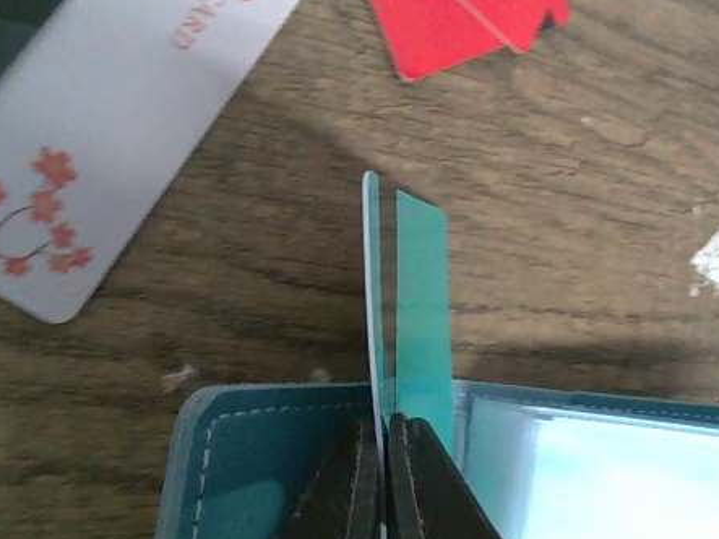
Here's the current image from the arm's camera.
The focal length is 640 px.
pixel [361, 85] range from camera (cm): 12.6
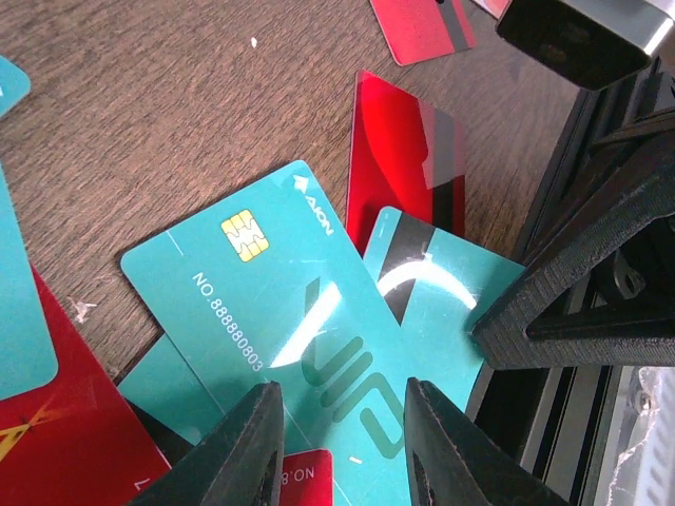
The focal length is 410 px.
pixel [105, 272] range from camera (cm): 8.6
